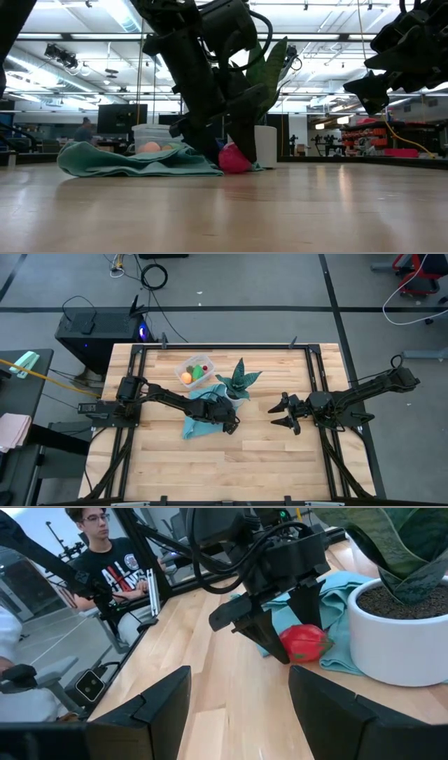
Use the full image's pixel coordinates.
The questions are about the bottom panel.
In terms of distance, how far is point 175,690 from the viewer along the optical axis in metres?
0.077

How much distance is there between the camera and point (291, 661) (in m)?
0.308

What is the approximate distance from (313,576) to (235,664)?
0.166 m

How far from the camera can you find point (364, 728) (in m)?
0.060

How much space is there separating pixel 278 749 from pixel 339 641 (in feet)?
0.539

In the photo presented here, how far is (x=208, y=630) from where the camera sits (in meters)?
0.477

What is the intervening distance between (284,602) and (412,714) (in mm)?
264

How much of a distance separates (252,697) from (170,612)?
439 millimetres

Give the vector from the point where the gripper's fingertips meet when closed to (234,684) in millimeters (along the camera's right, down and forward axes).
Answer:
(8, 50, 203)

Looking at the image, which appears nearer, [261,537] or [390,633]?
[390,633]

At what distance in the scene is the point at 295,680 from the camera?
0.327ft

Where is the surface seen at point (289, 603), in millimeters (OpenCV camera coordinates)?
(101, -46, 335)

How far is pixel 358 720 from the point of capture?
0.062 m

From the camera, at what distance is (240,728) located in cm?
25.2

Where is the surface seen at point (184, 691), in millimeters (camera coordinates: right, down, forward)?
(-14, 22, 88)

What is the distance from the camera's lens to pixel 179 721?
8.3 centimetres

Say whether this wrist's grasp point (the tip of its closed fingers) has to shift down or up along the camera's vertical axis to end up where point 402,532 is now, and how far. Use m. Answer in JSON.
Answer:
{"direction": "up", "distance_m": 0.094}

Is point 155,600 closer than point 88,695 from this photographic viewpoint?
No

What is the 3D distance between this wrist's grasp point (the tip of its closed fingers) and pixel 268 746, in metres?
0.152

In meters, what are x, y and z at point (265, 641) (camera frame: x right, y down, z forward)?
(0.055, 0.008, 0.281)

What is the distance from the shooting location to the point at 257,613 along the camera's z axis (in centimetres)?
26.1

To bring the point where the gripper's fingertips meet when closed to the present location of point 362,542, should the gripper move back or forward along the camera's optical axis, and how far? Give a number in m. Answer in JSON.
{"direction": "forward", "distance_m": 0.074}

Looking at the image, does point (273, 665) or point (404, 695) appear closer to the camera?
point (404, 695)

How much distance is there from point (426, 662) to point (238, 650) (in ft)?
0.767

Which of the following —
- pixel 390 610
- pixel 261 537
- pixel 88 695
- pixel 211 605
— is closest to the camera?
pixel 390 610

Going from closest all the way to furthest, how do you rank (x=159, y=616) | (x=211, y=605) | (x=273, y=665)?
(x=273, y=665) → (x=211, y=605) → (x=159, y=616)

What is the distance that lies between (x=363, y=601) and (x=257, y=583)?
4.53 inches
